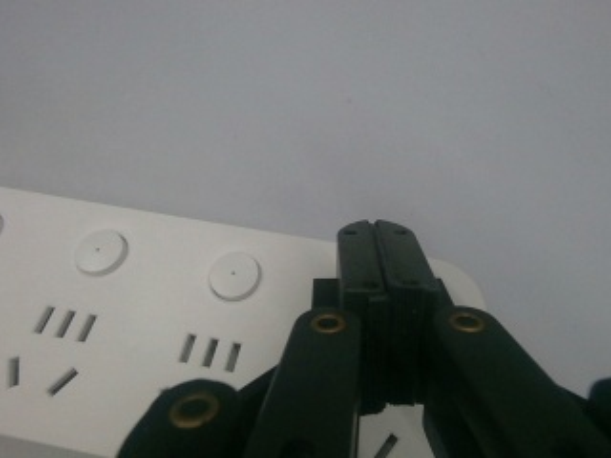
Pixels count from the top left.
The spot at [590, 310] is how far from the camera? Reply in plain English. I'd say 14.4 cm.
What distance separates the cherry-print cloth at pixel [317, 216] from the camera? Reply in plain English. There isn't a cherry-print cloth in this view.
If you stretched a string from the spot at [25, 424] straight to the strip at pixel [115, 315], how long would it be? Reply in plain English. 3.2 cm
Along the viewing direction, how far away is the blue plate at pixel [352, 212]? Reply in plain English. I can't find the blue plate in this picture.
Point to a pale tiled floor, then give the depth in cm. I don't see the pale tiled floor anywhere in the frame.
